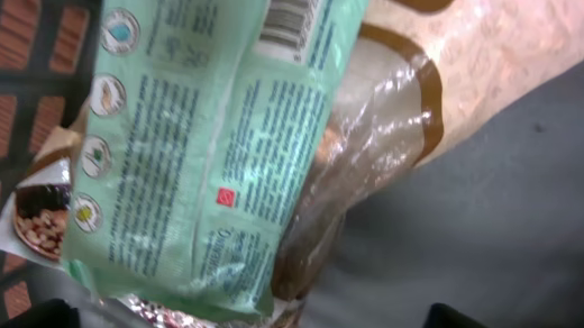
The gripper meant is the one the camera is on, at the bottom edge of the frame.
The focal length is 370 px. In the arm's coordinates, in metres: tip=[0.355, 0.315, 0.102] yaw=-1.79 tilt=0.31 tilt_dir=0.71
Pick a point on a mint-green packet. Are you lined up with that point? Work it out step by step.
Mint-green packet: at (221, 63)
Spot straight below the gripper: (253, 290)
Offset right in the image ≈ -0.010 m
Offset up in the image ≈ 0.064 m
Image right, in the arm's axes = (cos(yaw), sin(yaw)) = (cos(-1.79), sin(-1.79)) = (-0.217, -0.976)
Image up, in the arm's axes = (-sin(yaw), cos(yaw)) = (0.976, -0.217)
Move = offset right × image right + offset up × image up = -0.010 × (-0.217, -0.976) + 0.064 × (0.976, -0.217) = (0.065, -0.004) m
New position = tip + move = (0.355, 0.315) + (0.065, -0.004) = (0.420, 0.311) m
Distance to move = √(0.065² + (-0.004)²) = 0.065 m
Lined up (within 0.02 m)? 0.065 ≥ 0.02, so no
